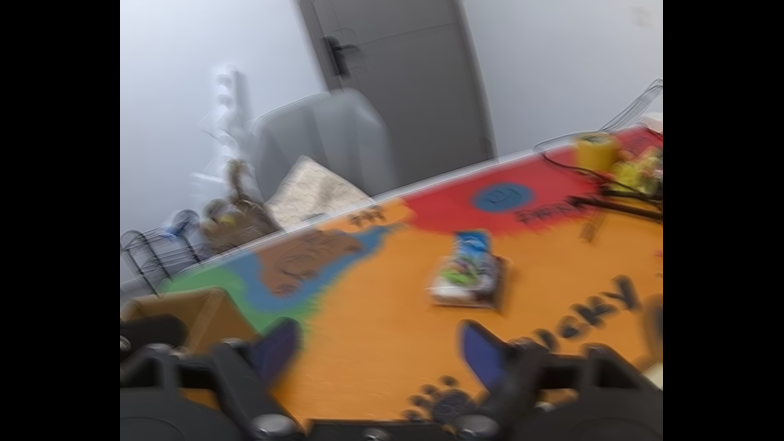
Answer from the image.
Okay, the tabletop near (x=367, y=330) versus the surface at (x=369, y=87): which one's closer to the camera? The tabletop near (x=367, y=330)
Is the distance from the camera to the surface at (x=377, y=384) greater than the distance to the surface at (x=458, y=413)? Yes
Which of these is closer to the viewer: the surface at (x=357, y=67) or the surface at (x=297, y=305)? The surface at (x=297, y=305)
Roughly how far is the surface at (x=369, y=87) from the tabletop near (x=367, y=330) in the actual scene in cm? About 179.8 cm
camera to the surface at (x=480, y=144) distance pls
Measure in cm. About 216.1 cm
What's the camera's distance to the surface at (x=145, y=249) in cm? About 206.0 cm
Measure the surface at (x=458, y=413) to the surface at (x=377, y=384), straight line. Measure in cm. About 8.1 cm
